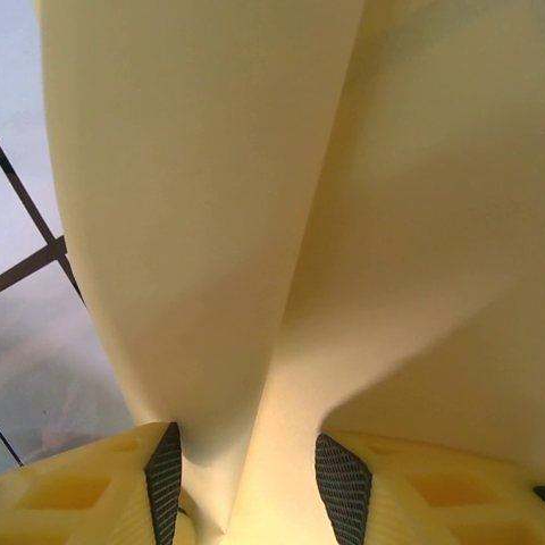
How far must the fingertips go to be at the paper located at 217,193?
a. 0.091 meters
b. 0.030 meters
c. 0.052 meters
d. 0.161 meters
c.
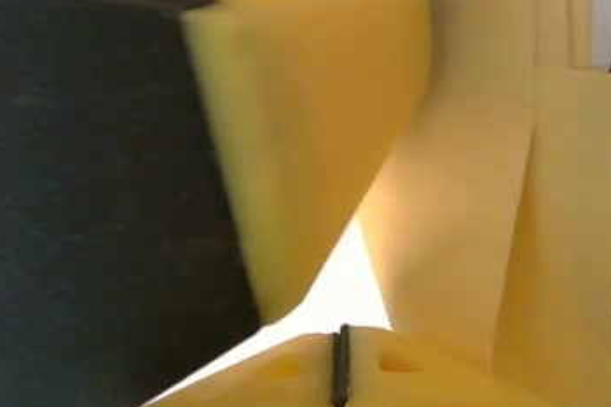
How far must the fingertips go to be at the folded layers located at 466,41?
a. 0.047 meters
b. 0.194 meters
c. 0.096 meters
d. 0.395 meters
a.
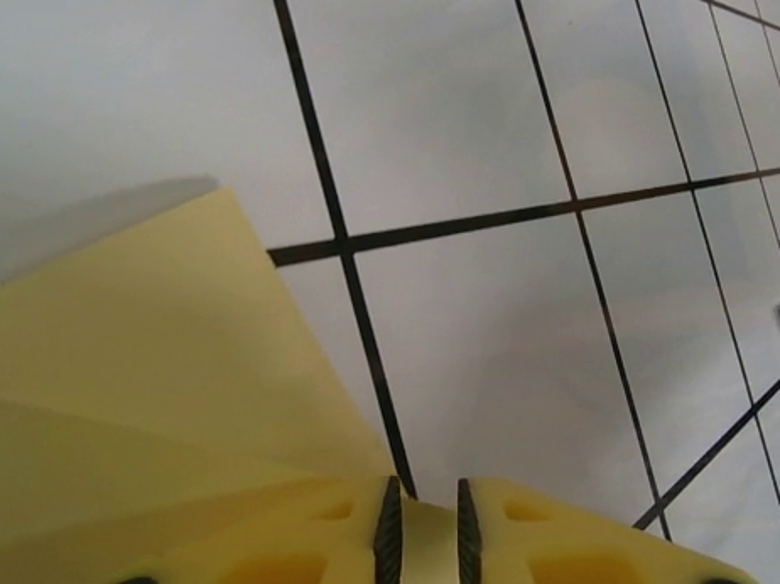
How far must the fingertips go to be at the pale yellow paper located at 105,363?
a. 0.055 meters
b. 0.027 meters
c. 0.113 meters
a.
